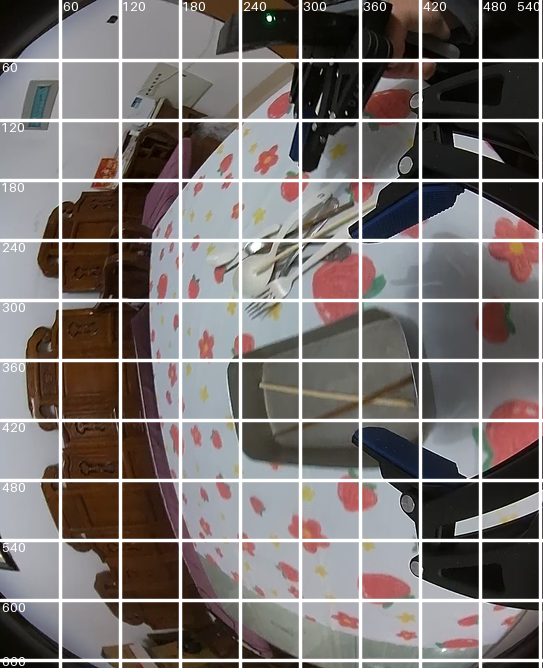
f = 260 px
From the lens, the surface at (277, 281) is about 30.9 cm away.
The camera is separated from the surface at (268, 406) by 32.1 cm.
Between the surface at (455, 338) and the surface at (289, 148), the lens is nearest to the surface at (455, 338).
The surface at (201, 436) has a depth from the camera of 45.2 cm.
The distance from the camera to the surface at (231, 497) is 38.8 cm.
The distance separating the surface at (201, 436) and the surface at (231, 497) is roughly 13.1 cm.
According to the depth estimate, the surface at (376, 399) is 22.4 cm from the camera.
